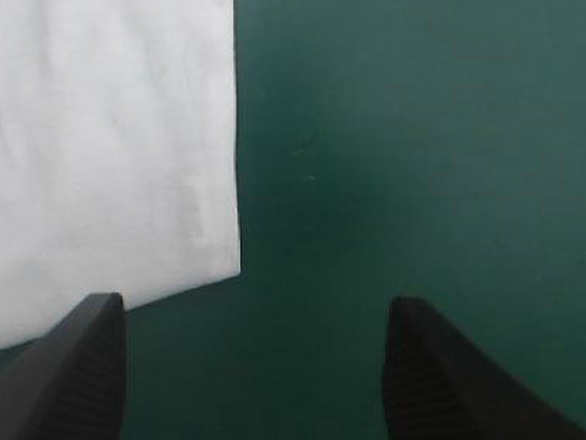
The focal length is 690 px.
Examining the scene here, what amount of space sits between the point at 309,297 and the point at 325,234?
0.065 feet

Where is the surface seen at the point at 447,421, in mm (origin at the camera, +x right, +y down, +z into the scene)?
(20, 26, 94)

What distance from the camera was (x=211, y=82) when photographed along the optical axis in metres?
0.197

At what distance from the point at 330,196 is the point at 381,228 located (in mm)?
18

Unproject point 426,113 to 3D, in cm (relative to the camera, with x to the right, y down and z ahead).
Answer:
(3.9, -3.2, 20.5)

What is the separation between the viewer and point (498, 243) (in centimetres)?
21.2

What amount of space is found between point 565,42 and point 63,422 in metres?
0.175

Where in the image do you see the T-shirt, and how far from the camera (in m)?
[11,69], 0.196 m

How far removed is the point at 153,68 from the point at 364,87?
0.203ft

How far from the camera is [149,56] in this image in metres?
0.196

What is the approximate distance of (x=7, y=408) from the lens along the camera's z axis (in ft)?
0.269

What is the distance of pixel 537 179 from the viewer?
0.686 feet

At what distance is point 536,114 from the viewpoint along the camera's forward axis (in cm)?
20.6

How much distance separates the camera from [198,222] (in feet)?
0.656

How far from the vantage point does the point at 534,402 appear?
0.296ft
